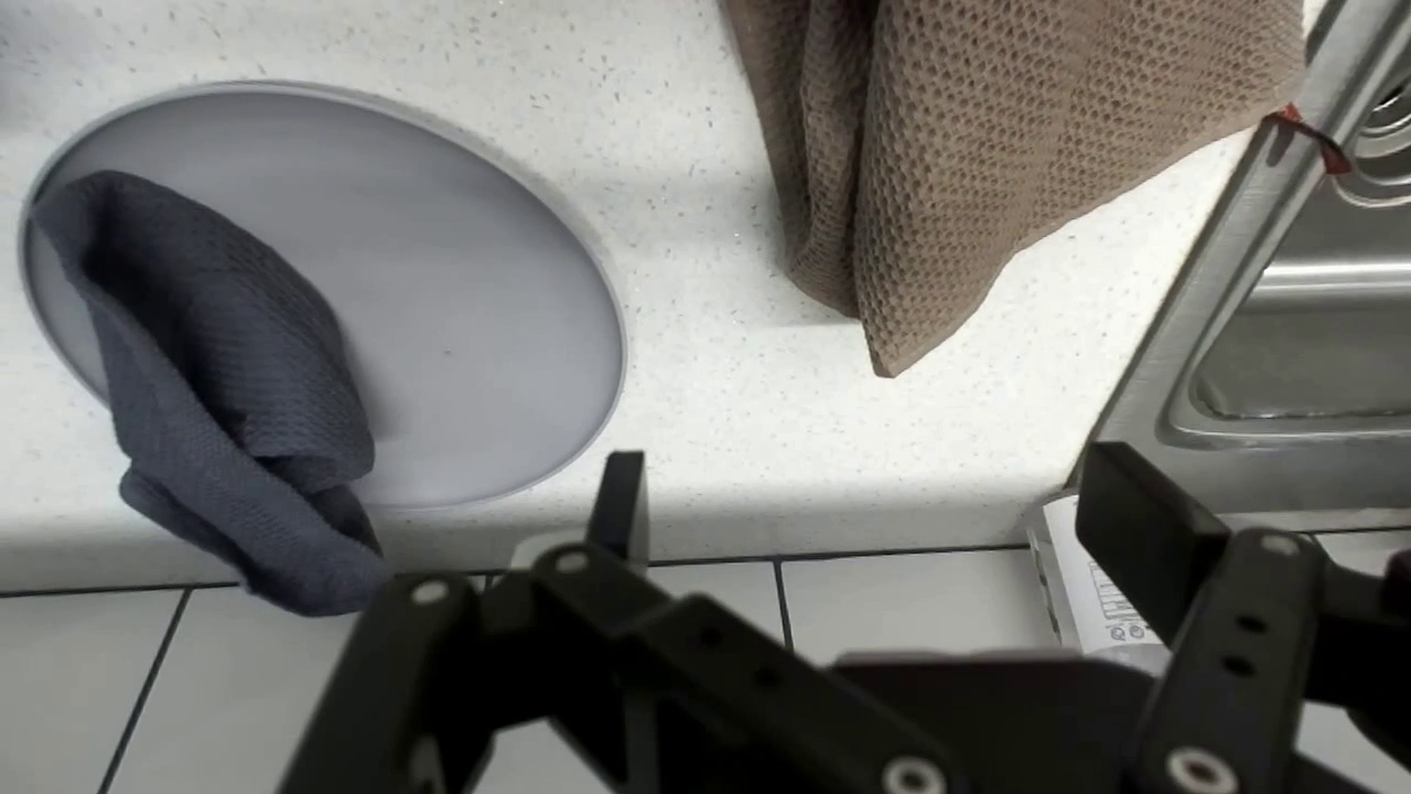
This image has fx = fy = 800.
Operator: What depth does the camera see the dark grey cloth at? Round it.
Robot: 35 centimeters.
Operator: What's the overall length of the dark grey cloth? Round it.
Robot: 22 centimeters.
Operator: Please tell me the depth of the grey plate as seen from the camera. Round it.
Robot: 39 centimeters.
